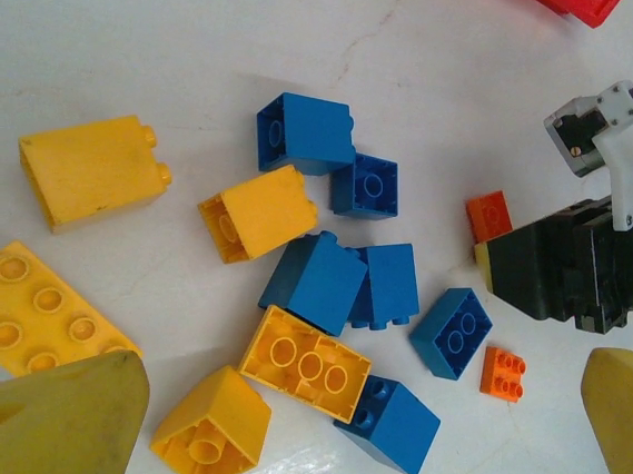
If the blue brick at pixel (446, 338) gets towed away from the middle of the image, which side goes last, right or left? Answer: Left
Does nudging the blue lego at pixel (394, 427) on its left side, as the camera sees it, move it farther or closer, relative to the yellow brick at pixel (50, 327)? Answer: Farther
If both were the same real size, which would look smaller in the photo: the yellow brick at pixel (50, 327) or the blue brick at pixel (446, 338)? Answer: The blue brick
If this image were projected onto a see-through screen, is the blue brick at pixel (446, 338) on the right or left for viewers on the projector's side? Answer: Right
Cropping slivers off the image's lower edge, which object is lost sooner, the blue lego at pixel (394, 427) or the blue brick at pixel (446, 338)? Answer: The blue lego
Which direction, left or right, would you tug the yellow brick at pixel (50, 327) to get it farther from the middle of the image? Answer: Left
